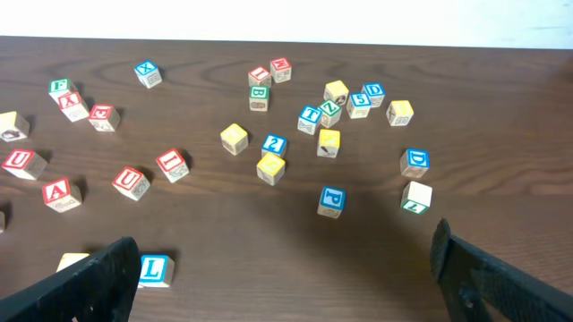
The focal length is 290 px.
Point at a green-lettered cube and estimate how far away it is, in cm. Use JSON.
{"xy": [416, 196], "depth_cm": 39.0}
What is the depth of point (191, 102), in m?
0.50
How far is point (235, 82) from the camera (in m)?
0.53
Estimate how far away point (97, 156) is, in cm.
43.6
